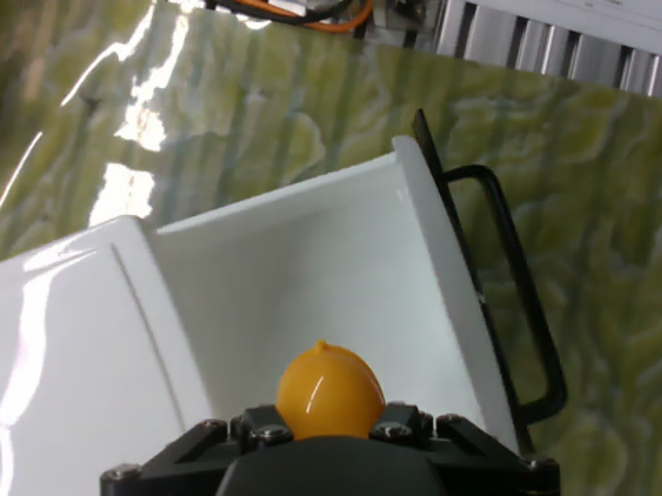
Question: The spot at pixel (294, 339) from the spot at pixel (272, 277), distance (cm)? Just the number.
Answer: 4

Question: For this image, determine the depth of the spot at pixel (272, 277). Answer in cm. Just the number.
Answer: 37

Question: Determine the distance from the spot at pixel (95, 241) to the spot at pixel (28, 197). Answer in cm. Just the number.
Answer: 25

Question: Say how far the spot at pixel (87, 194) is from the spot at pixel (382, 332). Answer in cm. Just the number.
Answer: 27

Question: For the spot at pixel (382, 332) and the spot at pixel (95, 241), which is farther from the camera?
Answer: spot at pixel (382, 332)

